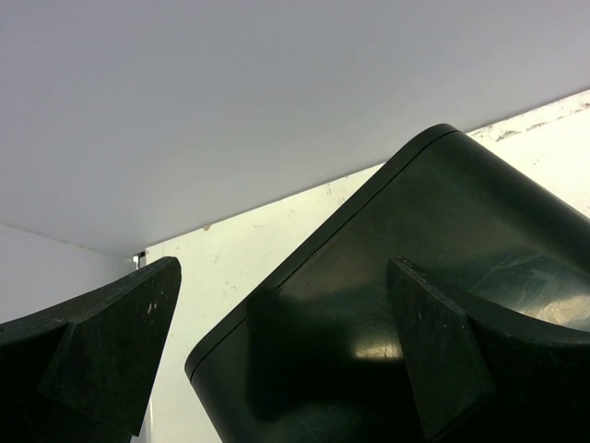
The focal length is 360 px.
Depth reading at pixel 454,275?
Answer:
14.5 cm.
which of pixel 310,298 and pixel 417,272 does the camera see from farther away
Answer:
Pixel 310,298.
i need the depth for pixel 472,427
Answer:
8.2 cm.
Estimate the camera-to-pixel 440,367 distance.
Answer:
9.7 cm.
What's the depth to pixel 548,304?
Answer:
13.0 cm.
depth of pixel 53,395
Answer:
7.4 cm.
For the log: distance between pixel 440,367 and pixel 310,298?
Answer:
7.5 cm.
